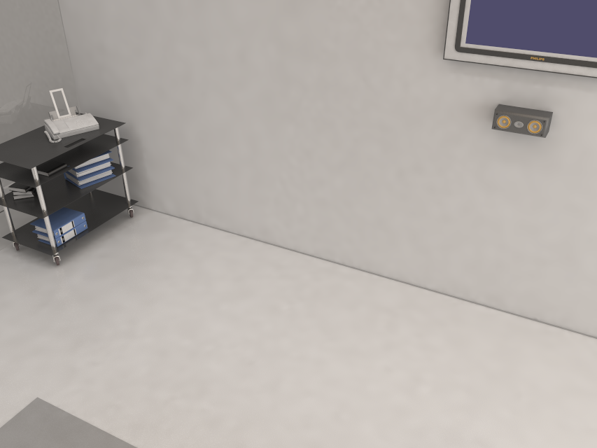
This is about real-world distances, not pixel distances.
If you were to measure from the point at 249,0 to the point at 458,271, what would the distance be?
7.57ft

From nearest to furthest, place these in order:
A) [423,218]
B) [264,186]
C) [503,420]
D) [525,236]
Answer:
[503,420]
[525,236]
[423,218]
[264,186]

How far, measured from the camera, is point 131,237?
16.8 ft

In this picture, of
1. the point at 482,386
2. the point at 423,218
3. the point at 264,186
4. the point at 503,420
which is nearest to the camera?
the point at 503,420

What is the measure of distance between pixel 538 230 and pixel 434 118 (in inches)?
37.4

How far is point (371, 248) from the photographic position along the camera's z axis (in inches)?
180

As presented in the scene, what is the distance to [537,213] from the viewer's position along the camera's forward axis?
3834 mm

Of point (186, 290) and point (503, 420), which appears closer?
point (503, 420)

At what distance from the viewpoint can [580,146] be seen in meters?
3.54

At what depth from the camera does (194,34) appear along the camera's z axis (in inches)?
176

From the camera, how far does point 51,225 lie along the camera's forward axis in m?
4.76

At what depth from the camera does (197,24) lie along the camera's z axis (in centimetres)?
441

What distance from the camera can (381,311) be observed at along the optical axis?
427cm

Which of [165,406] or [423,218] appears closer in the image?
[165,406]

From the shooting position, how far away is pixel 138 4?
459cm

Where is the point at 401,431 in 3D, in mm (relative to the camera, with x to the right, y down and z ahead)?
(559, 1128, 3364)

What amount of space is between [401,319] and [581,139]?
5.17 ft

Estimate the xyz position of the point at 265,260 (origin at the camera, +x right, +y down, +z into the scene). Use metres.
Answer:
(-0.26, 0.28, 4.83)

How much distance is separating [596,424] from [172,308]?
2715mm

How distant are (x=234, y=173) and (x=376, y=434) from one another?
236 centimetres

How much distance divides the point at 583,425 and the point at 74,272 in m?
3.59

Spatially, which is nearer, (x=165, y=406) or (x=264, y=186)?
(x=165, y=406)

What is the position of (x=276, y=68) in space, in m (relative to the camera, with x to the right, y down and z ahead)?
(-0.15, -1.06, 4.27)
